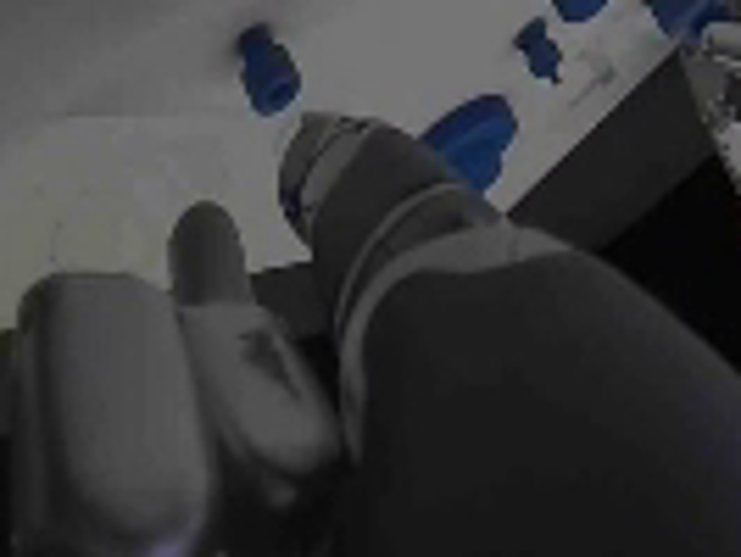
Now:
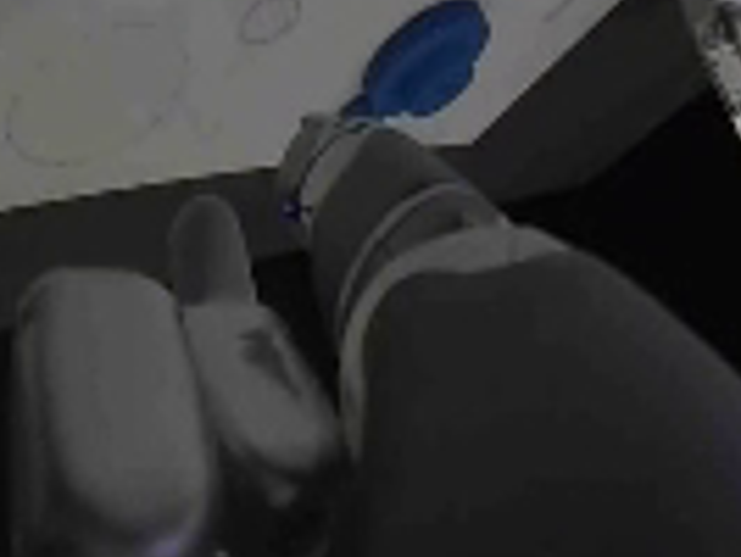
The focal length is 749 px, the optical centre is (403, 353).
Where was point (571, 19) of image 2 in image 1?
[592, 104]
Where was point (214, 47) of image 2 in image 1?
[257, 179]
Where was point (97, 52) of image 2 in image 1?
[138, 178]
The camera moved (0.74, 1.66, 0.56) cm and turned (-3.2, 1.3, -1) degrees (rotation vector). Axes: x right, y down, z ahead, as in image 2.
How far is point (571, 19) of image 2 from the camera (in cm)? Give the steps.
Match in image 1: (592, 104)
Lens distortion: too large to triangulate
Estimated depth ≈ 40.2 cm
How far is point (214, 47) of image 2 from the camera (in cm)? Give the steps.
Match in image 1: (257, 179)
Lens distortion: too large to triangulate
Estimated depth ≈ 24.7 cm
